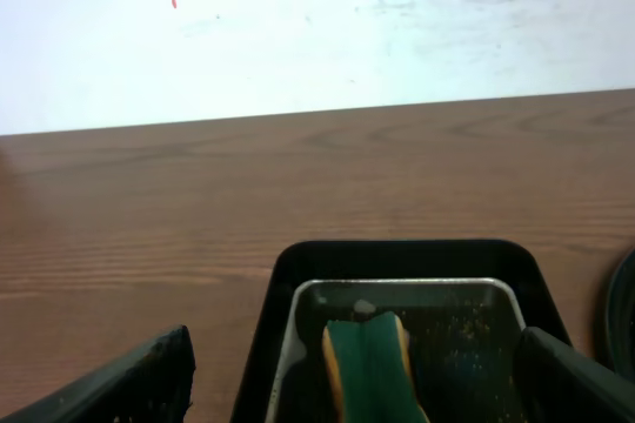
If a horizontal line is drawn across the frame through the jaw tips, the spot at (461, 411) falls below it.
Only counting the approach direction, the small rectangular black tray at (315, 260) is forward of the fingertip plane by 18.4 centimetres.
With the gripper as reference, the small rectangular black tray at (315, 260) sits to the left.
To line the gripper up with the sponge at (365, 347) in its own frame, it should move 0.8 centimetres to the right and 10.5 centimetres down.
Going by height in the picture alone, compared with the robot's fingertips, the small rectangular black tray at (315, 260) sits higher.
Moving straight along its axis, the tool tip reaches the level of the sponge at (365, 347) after 10.3 centimetres.
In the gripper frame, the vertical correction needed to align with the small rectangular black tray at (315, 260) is 9.5 centimetres down.
